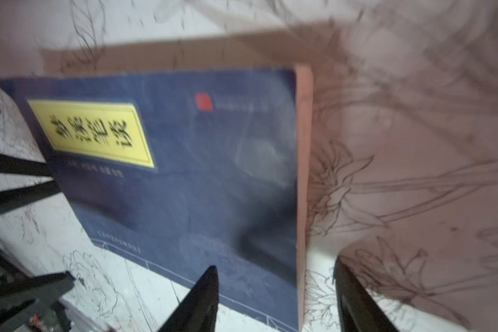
Input: As the wrist camera sees it, which direction, right or left, brings the gripper toward contact with the book?
A. left B. right
Output: A.
Input: Quick one, camera's view: which side of the book is farther from the gripper, right or left?
A. right B. left
Output: B.
